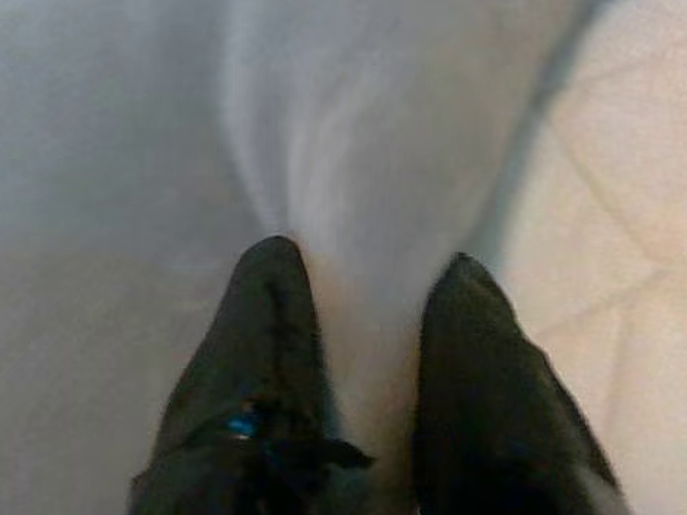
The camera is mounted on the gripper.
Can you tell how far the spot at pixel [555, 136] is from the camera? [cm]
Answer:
Approx. 22.7 centimeters
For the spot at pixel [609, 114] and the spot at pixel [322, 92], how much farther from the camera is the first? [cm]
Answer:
Approx. 14.0 centimeters
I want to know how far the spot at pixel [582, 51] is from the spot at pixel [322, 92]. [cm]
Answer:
Approx. 20.1 centimeters
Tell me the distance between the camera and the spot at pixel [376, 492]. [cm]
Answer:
Approx. 7.1 centimeters
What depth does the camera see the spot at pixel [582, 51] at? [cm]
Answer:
Approx. 24.8 centimeters
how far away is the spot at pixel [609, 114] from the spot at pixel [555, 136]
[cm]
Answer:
Approx. 2.4 centimeters
